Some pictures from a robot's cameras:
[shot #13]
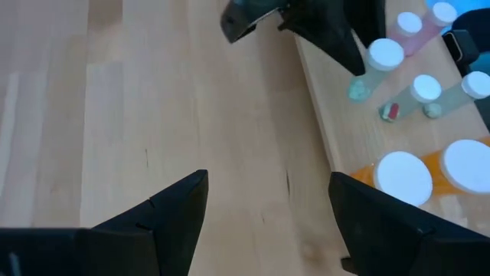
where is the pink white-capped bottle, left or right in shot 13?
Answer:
right
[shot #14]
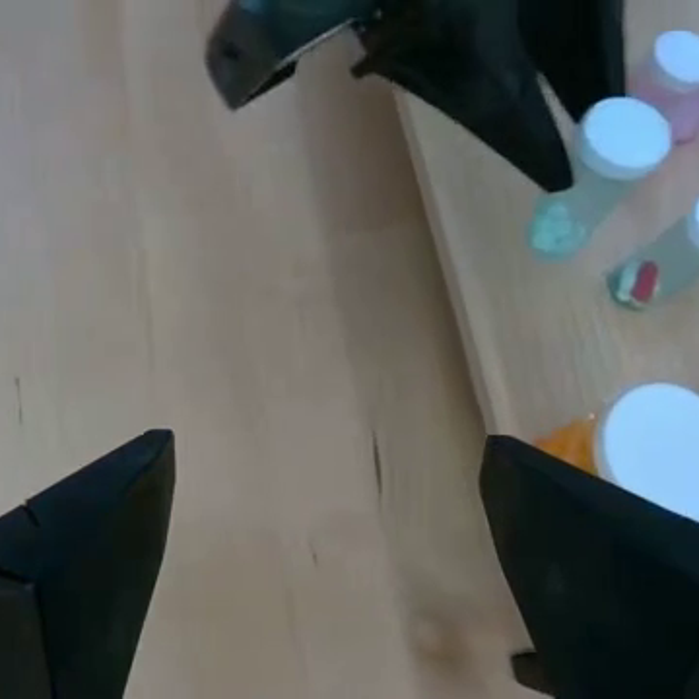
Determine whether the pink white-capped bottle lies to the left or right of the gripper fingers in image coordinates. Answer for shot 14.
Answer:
right
